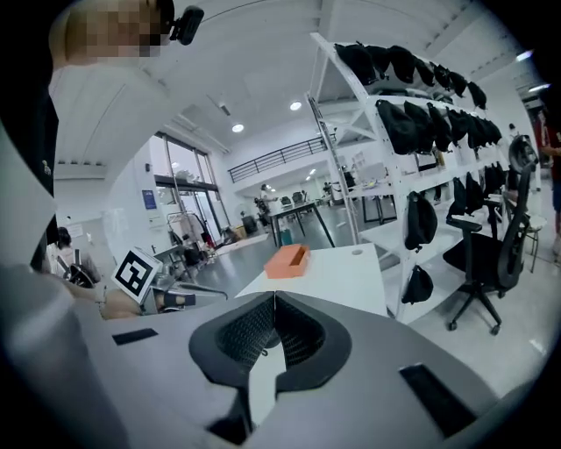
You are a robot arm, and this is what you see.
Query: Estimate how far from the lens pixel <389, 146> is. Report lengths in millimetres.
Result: approx. 410mm
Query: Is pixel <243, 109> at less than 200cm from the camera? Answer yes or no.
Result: no
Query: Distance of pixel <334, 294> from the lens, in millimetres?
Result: approx. 411mm
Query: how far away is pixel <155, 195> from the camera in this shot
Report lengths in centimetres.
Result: approx. 244.3cm
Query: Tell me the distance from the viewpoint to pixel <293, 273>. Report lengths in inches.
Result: approx. 23.7in
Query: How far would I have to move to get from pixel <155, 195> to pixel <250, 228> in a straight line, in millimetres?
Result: approx. 3541mm
